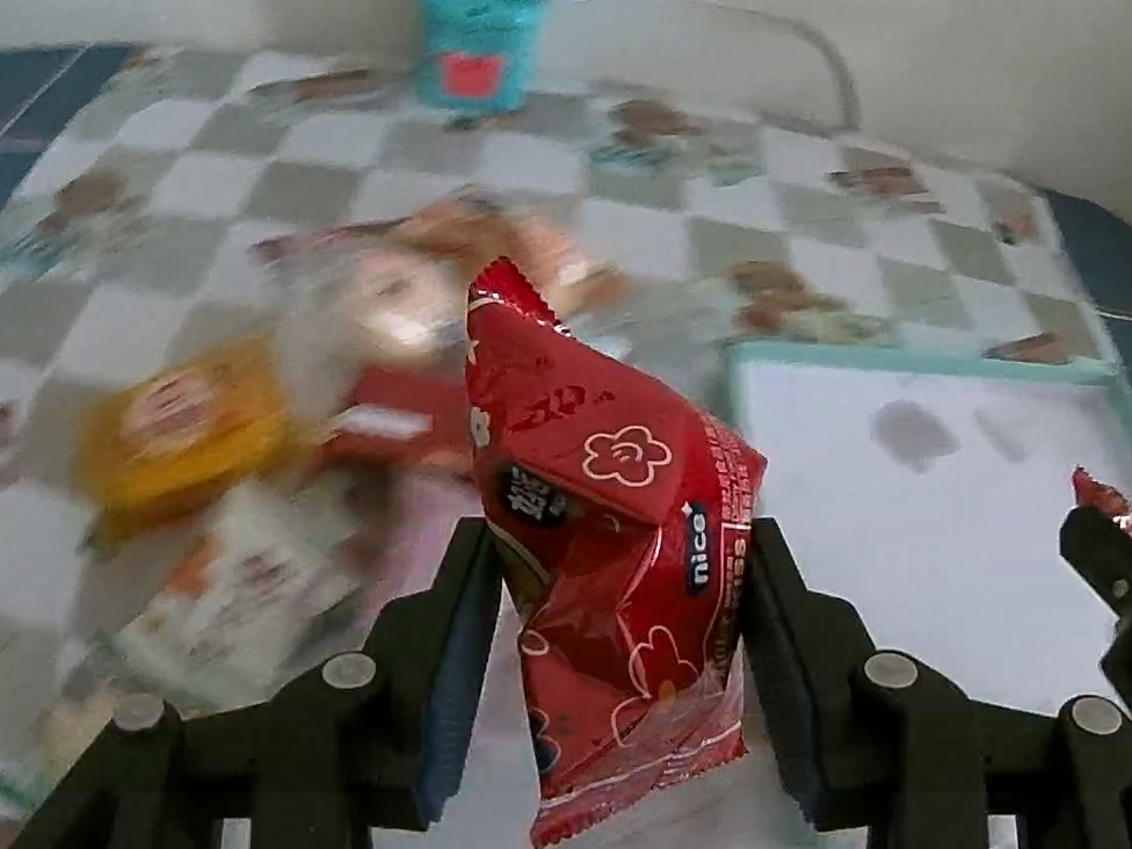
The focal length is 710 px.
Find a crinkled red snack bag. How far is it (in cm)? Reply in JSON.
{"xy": [616, 498], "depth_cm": 9.7}
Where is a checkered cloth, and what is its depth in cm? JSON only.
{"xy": [36, 304], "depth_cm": 29.8}
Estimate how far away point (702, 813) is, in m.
0.227
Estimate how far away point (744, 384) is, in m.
0.346
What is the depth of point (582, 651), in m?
0.091
